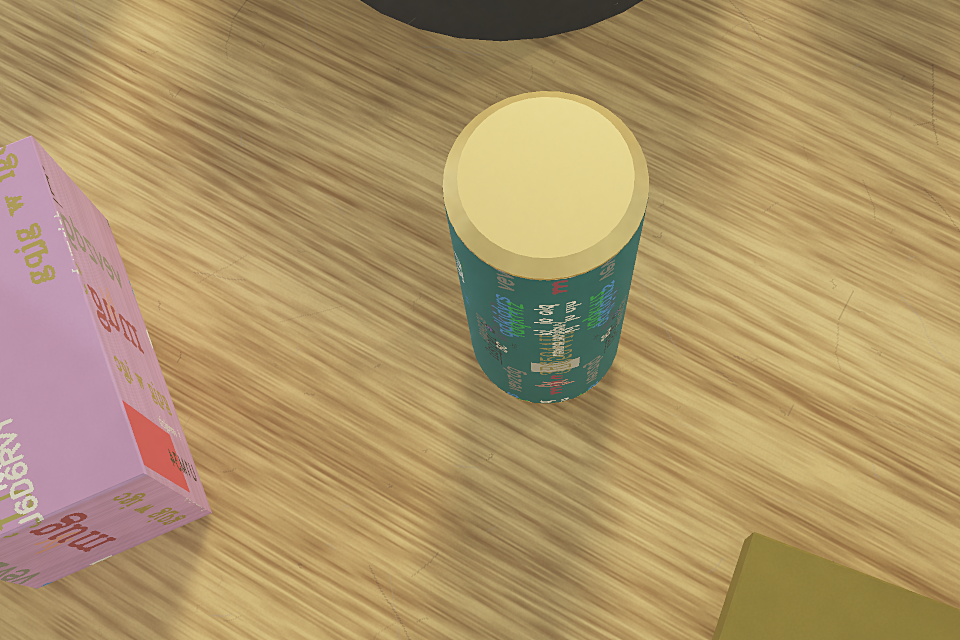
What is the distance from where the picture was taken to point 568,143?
29.8cm

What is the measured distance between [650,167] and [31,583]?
0.872ft

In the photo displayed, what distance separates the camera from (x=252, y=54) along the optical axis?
0.466 meters

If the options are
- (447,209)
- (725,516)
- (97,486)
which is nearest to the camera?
(447,209)

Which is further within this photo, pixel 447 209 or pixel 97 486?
pixel 97 486

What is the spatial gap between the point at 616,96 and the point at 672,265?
0.239ft

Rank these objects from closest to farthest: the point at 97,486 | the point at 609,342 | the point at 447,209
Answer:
the point at 447,209, the point at 97,486, the point at 609,342

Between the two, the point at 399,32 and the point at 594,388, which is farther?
the point at 399,32

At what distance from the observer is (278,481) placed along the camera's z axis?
1.346 feet

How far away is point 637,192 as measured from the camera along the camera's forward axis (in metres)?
0.293

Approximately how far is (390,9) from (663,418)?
0.194 m

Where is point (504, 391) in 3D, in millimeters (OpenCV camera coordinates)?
(9, 25, 411)

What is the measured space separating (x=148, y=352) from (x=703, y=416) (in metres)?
0.199

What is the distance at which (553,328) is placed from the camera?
1.077 ft

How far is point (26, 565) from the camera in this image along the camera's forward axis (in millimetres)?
372

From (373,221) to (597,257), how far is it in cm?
16.7

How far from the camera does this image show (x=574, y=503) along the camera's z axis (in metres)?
0.402

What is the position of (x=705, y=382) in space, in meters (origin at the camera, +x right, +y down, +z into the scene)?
(0.080, 0.022, 0.413)

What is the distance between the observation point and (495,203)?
0.962ft

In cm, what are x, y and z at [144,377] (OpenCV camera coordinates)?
(-11.3, 1.9, 39.2)

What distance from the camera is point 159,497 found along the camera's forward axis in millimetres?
365

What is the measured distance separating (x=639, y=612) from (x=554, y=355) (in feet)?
0.325

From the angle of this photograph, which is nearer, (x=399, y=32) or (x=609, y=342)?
(x=609, y=342)
